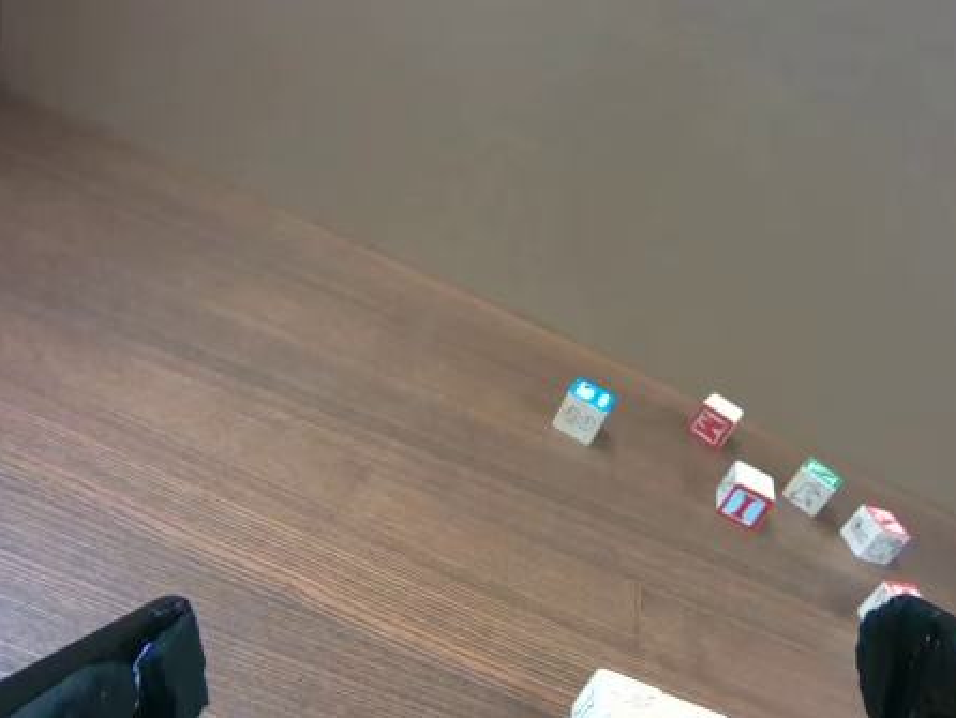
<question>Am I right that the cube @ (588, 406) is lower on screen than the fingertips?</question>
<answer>No.</answer>
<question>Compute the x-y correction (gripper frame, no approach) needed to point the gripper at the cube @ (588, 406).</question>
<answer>You'd move 30 millimeters to the right and 151 millimeters down.</answer>
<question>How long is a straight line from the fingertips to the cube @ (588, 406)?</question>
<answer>388 millimeters from the fingertips.</answer>
